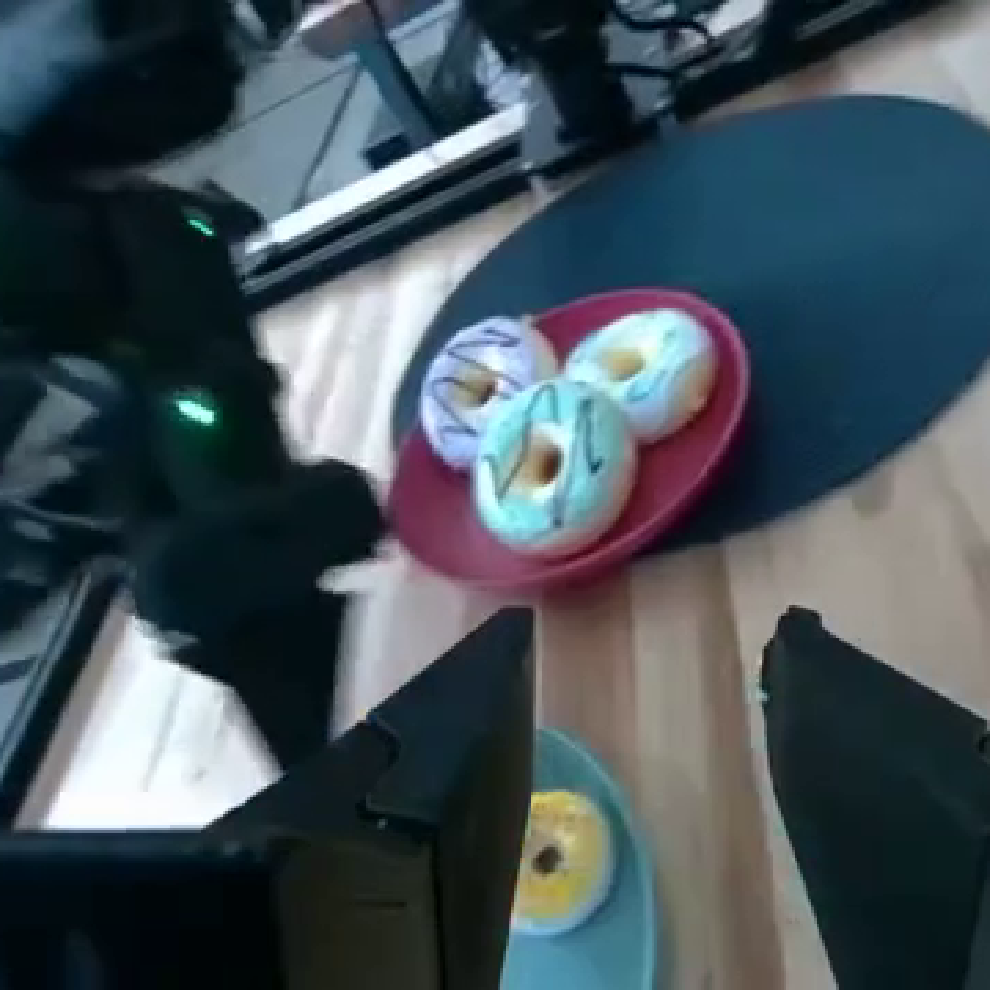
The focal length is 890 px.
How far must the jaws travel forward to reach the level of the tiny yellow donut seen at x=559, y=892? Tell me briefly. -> The tiny yellow donut seen at x=559, y=892: 138 mm.
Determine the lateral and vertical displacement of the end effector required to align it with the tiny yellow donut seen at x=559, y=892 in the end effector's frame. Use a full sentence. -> Move the gripper 18 mm to the left and 168 mm down.
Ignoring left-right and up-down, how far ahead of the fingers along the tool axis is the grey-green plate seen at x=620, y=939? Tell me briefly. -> 129 mm in the pointing direction.
